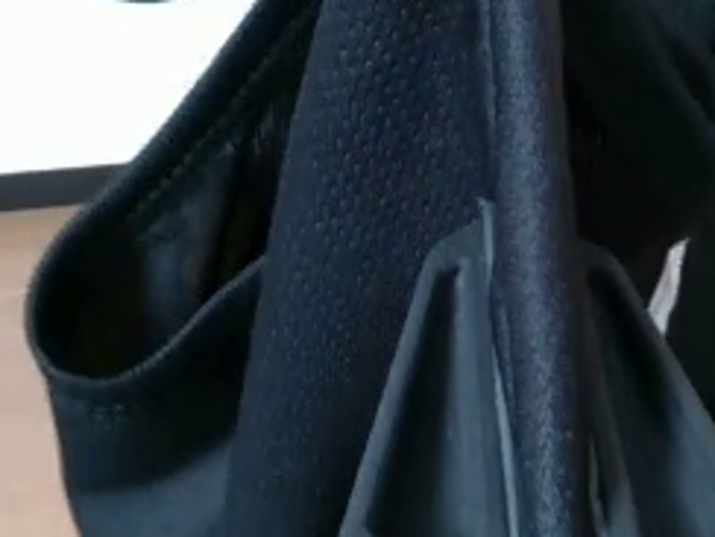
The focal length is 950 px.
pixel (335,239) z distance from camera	13.8 cm.
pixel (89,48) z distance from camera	181.6 cm.
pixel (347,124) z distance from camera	13.5 cm.
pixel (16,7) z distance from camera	172.8 cm.
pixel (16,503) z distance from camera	139.9 cm.
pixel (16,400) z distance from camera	154.3 cm.
